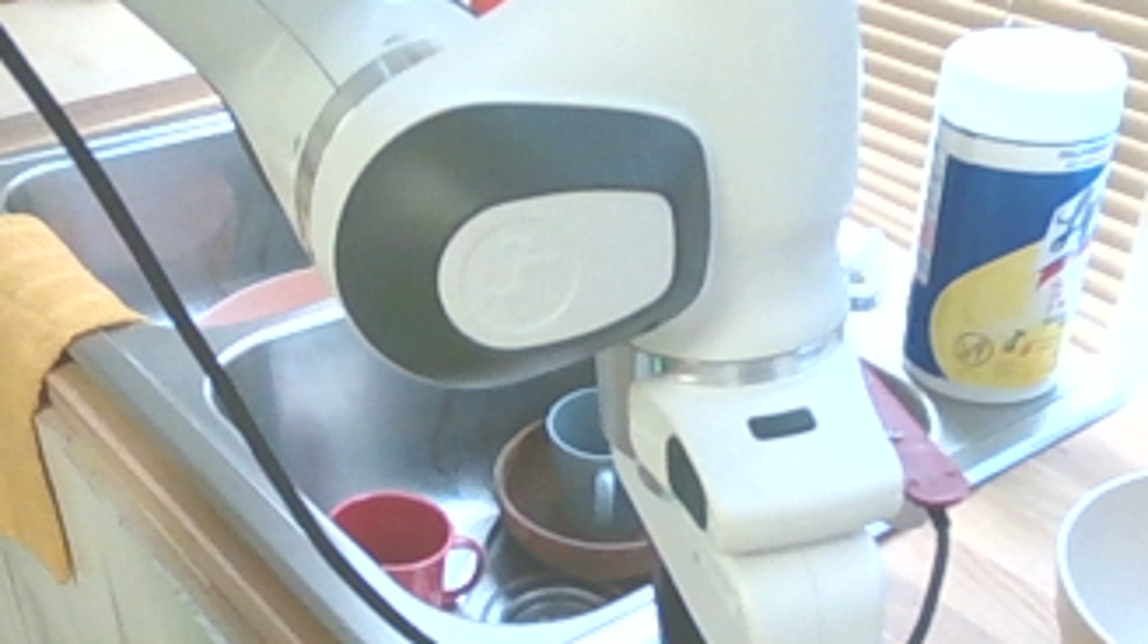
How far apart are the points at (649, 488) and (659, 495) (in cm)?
1.6
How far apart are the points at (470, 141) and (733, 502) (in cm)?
13.4
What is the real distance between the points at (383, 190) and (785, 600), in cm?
17.6
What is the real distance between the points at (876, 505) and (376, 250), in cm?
17.3
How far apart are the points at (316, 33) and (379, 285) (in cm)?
11.4
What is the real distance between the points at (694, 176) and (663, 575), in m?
0.24
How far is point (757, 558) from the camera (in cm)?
43.5
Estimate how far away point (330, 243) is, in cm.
39.8
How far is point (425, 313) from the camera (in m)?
0.38
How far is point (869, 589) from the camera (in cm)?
43.8
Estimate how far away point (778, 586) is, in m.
0.43
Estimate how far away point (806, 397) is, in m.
0.45
